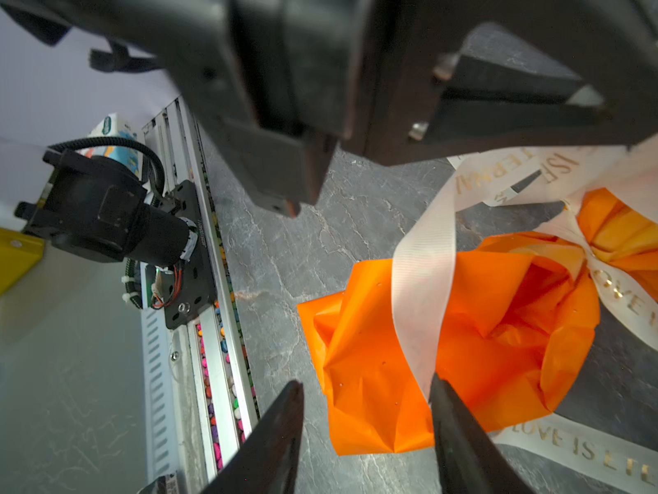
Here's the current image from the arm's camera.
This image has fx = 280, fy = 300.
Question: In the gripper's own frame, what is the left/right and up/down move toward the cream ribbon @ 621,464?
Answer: Right by 153 millimetres / down by 100 millimetres.

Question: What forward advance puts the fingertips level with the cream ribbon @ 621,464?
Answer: 27 millimetres.

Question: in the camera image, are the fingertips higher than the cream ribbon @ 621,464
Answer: Yes.

